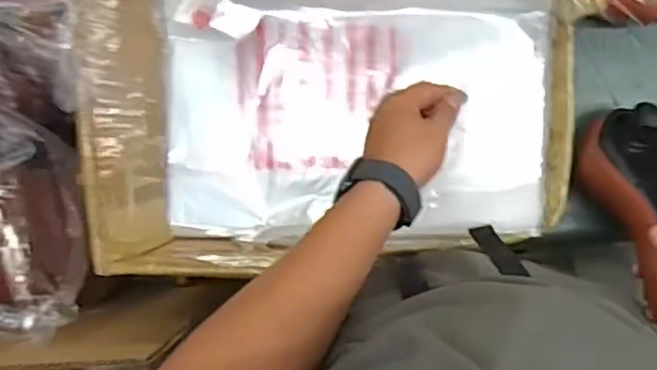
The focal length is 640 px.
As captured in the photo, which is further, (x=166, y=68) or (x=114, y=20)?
(x=166, y=68)

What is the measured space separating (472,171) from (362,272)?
236 millimetres

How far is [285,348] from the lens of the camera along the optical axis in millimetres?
454

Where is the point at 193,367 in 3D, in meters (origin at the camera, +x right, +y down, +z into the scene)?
(-0.079, 0.113, 0.421)

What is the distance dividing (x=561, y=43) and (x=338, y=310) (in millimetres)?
371

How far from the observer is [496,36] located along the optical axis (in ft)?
2.18

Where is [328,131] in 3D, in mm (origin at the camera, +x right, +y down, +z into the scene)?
(4, -58, 715)

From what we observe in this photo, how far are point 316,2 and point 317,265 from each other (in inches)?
13.25

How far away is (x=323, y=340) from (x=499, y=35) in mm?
380

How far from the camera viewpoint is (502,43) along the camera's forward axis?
26.20 inches

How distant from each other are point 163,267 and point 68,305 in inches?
5.24

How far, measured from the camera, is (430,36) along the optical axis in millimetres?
679

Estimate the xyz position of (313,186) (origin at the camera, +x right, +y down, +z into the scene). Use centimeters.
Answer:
(-1.1, 0.2, 71.6)

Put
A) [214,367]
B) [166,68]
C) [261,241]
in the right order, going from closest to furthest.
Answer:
[214,367]
[261,241]
[166,68]

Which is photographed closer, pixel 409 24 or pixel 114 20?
pixel 114 20

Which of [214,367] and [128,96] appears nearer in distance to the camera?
[214,367]

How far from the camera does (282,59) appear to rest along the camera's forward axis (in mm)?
709

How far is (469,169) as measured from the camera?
0.68 meters

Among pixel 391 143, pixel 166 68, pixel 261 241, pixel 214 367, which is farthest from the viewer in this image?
pixel 166 68

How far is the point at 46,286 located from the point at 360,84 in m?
0.35

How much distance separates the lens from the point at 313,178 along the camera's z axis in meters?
0.72

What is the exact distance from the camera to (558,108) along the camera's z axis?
0.65 metres

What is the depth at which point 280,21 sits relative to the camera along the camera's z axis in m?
0.70
